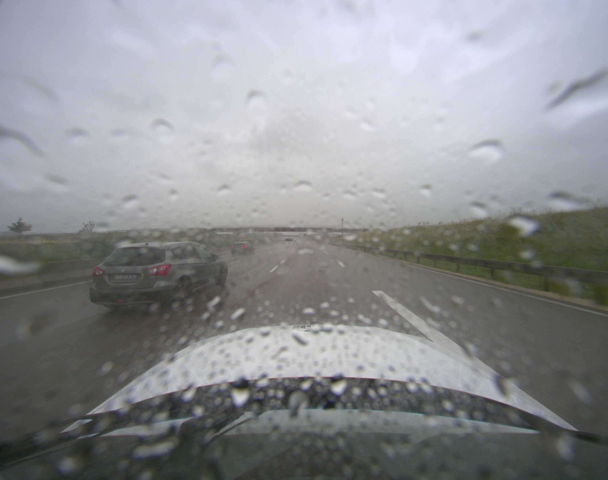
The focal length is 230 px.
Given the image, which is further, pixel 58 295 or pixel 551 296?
pixel 551 296

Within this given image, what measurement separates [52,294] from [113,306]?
2.19 ft

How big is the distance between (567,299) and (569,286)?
8.98ft

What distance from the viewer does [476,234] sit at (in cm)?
1715

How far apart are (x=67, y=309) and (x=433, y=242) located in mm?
23175

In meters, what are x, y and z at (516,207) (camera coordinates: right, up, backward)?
(13.83, 2.05, -15.10)

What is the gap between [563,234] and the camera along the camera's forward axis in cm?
1090

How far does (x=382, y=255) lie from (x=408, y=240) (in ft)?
27.8

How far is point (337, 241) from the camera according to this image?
172 feet

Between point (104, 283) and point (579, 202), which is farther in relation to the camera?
point (579, 202)

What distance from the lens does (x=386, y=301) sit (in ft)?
17.9

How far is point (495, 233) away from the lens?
49.6 feet

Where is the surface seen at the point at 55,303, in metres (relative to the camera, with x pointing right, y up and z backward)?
(-3.29, -0.83, -2.96)

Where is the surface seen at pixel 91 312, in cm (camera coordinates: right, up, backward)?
(-303, -102, -317)

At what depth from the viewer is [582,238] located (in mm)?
9608

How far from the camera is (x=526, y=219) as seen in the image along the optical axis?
46.7ft

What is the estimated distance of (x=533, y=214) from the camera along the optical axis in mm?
14625

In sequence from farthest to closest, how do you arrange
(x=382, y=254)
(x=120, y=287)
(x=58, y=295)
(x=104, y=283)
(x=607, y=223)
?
(x=382, y=254)
(x=607, y=223)
(x=120, y=287)
(x=104, y=283)
(x=58, y=295)

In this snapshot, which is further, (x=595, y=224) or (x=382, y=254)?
(x=382, y=254)

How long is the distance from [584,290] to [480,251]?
316 inches

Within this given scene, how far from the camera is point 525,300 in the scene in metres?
5.46

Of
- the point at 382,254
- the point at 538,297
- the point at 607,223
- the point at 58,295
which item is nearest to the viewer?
the point at 58,295

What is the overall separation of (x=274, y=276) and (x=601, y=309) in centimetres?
876
